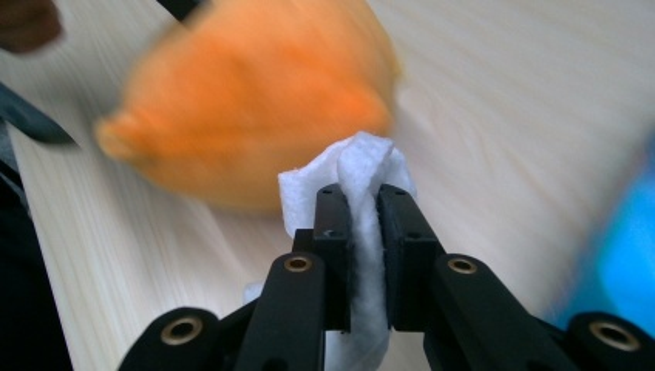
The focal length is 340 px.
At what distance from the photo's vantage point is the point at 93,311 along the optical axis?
0.170m

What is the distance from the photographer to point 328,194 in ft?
0.310

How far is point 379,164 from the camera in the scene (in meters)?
0.102

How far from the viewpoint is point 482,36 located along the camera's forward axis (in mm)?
286

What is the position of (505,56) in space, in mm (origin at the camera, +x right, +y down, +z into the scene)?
(144, -104, 269)

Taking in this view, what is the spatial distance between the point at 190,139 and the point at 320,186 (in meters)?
0.059

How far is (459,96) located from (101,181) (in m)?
0.254

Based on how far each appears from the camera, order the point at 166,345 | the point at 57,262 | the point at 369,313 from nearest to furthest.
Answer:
the point at 166,345, the point at 369,313, the point at 57,262

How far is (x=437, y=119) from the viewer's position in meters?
0.233

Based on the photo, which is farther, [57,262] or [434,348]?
[57,262]

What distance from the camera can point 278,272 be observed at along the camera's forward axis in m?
0.066

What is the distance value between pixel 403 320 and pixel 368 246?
0.019m

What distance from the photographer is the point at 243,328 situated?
6.3 cm

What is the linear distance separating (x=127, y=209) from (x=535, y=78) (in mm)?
300

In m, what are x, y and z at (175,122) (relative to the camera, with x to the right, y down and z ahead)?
(-0.057, -0.024, 0.127)

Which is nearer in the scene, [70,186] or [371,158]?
[371,158]

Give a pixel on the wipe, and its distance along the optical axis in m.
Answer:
[359,166], 0.099 m

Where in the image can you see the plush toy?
[263,99]

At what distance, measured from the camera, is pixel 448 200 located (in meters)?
0.197
